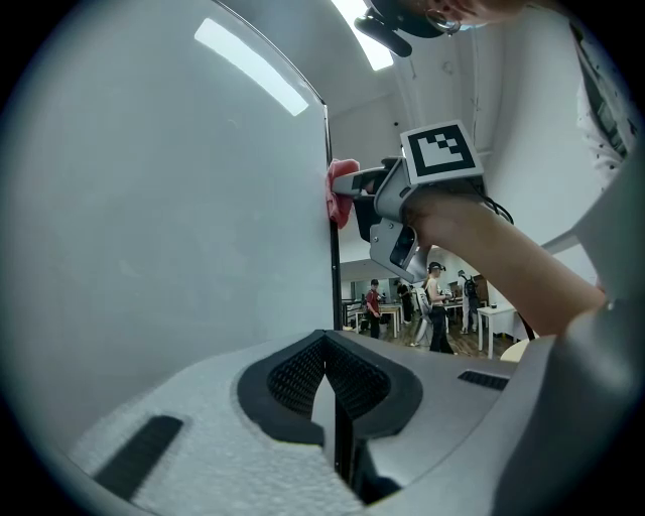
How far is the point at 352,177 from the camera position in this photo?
18.4 centimetres

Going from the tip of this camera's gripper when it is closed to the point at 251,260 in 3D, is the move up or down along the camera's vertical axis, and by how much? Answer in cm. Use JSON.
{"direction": "up", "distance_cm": 5.0}

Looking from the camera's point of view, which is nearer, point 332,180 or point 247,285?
point 247,285

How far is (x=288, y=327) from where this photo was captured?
137 mm

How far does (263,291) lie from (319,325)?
0.087m

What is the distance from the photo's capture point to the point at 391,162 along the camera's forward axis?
0.133 m

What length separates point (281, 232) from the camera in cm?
15.1

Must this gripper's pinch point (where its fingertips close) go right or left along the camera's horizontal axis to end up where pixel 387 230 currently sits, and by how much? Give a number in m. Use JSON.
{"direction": "right", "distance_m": 0.061}

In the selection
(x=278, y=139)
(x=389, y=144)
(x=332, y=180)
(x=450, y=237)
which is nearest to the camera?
(x=450, y=237)

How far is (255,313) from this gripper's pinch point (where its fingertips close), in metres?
0.062

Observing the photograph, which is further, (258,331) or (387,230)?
(387,230)

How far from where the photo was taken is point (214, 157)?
0.096 metres

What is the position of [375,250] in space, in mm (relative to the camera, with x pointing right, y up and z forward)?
(59, 6, 164)

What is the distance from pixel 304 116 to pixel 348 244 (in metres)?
3.980

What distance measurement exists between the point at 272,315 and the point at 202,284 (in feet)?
0.211

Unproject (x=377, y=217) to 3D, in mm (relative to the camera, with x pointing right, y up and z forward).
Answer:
(70, 50, 185)

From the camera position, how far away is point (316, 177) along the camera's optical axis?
0.226 metres

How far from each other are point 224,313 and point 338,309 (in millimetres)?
148

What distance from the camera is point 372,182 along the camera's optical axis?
16.6 cm

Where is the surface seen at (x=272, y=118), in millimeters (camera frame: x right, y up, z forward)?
(-66, 184, 157)

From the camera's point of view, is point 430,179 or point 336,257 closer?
point 430,179

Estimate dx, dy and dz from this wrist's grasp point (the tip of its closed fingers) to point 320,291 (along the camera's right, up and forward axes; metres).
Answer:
(-0.010, 0.009, 0.076)

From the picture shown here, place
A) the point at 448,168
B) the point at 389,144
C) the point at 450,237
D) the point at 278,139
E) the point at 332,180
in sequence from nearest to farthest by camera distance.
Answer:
the point at 448,168 → the point at 450,237 → the point at 278,139 → the point at 332,180 → the point at 389,144

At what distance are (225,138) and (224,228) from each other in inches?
3.40

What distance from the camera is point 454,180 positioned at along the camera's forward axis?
9.5 cm

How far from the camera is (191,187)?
8.2 centimetres

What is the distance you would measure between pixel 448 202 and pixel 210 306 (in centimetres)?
21.3
